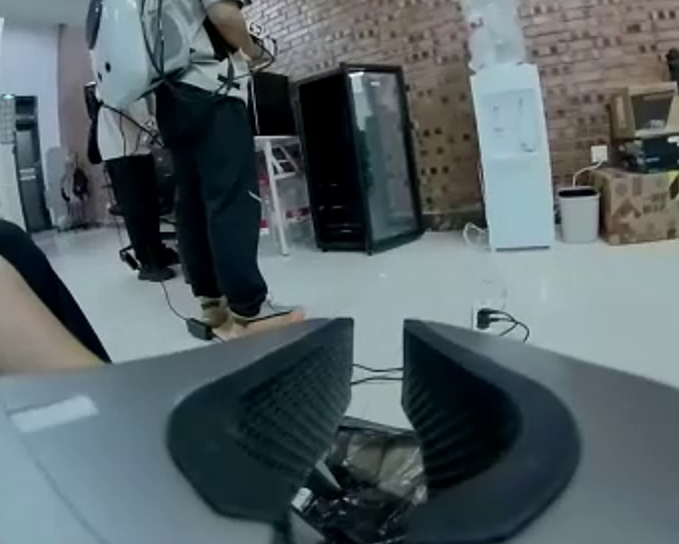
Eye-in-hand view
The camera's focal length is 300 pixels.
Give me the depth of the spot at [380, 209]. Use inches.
I'd say 66.4 inches.
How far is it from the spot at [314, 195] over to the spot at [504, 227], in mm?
Just about 1094 millimetres.
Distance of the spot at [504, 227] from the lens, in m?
Roughly 1.267 metres from the viewpoint.
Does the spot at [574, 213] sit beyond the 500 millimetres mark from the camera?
Yes.
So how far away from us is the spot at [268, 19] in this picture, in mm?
Roughly 1820 millimetres.
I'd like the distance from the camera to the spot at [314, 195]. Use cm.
It's roughly 179.0 centimetres from the lens.
